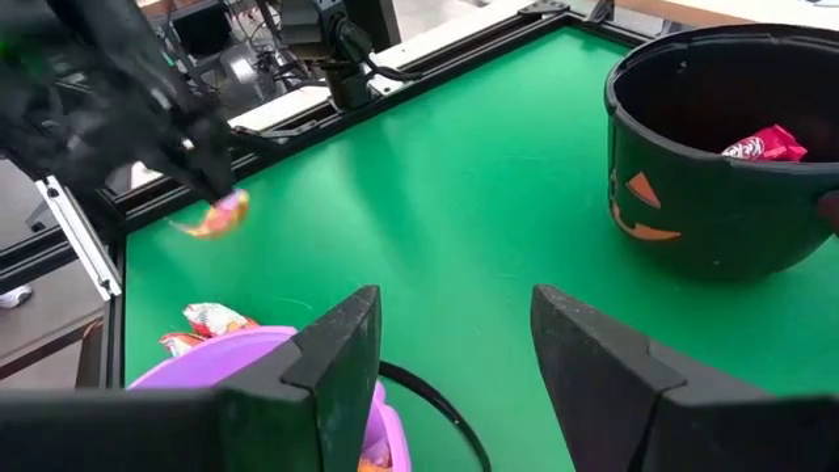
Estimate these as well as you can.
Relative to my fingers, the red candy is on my right.
